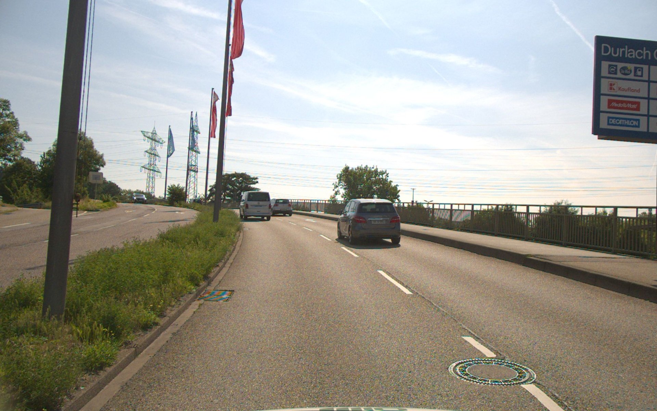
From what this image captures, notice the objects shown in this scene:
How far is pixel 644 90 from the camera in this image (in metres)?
11.6

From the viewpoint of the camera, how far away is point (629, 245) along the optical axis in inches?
557

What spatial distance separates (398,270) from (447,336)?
233 inches

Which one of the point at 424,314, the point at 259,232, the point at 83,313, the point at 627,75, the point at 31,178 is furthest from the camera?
the point at 31,178

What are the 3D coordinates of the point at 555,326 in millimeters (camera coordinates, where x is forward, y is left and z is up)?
(6836, -2736, -1465)

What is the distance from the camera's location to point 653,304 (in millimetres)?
8222

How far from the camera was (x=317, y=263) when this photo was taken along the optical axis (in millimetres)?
13745

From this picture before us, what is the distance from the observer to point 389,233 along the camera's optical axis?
18.1 m

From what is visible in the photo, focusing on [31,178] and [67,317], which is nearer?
[67,317]

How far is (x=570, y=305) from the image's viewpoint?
27.5ft

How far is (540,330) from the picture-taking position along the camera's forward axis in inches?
262

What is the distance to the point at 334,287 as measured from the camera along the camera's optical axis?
1000 cm

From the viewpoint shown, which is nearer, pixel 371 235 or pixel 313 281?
pixel 313 281

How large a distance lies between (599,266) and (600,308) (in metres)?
3.37

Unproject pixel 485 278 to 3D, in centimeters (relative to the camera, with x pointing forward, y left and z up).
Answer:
(1105, -303, -145)

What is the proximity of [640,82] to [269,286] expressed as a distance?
869 cm

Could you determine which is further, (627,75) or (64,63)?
(627,75)

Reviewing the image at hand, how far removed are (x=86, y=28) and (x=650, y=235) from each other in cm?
1293

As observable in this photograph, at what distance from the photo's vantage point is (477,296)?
9037 mm

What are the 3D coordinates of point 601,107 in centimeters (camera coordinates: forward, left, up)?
(1146, -555, 187)

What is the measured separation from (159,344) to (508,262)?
9824 mm

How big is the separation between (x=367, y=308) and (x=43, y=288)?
4204 millimetres

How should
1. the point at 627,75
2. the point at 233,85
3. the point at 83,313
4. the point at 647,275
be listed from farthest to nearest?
the point at 233,85
the point at 627,75
the point at 647,275
the point at 83,313
